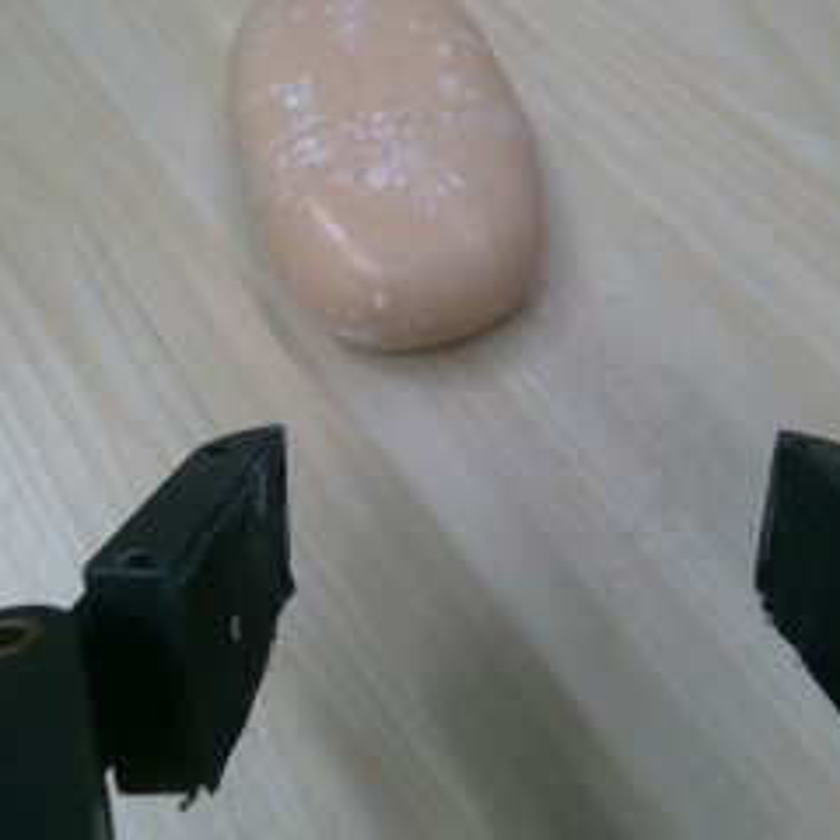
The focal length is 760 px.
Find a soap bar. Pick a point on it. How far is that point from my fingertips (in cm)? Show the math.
Where the fingertips would meet: at (509, 478), depth: about 11.2 cm
Soap bar: at (376, 113), depth: about 14.4 cm
Ahead = object depth - fingertip depth = 14.4 - 11.2 = 3.2 cm
Right of the fingertips: about -2.3 cm
Down from the fingertips: about -6.7 cm
Straight-line distance = sqrt(ahead^2 + right^2 + down^2) = sqrt(3.2^2 + (-2.3)^2 + (-6.7)^2) = 7.8 cm
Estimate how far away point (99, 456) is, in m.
0.148
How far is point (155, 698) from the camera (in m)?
0.067
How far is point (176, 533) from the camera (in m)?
0.071
